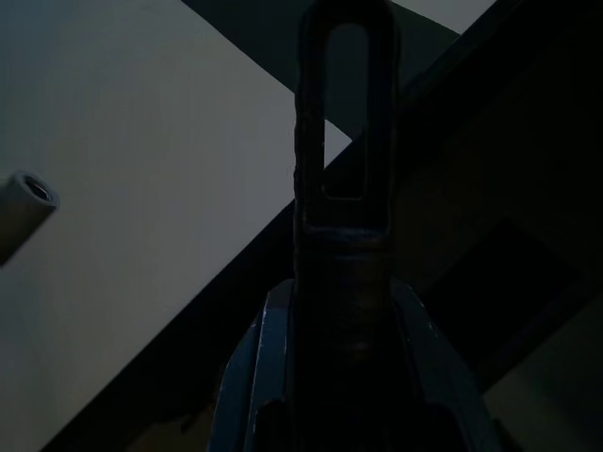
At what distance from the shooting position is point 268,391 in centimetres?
6.5

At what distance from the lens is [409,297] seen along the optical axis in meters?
0.08

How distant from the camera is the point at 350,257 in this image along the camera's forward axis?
74mm

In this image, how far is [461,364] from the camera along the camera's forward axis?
0.223 ft

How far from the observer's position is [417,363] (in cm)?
6.8

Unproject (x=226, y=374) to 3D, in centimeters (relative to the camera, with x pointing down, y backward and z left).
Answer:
(2.7, -6.8, 1.3)

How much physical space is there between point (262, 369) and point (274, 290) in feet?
0.07

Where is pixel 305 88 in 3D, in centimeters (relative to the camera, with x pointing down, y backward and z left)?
(-2.5, -7.2, -0.1)

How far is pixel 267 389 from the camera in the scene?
65mm

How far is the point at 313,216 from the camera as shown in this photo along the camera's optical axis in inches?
2.99

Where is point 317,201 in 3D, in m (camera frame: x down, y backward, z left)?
(-0.004, -0.075, -0.003)

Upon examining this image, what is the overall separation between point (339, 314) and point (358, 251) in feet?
0.04

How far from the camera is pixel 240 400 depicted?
0.06 m

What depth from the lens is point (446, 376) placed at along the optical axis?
65mm

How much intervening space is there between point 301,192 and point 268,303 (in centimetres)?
2.6

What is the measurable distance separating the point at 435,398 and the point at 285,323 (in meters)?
0.03

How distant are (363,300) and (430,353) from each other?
1.5 centimetres
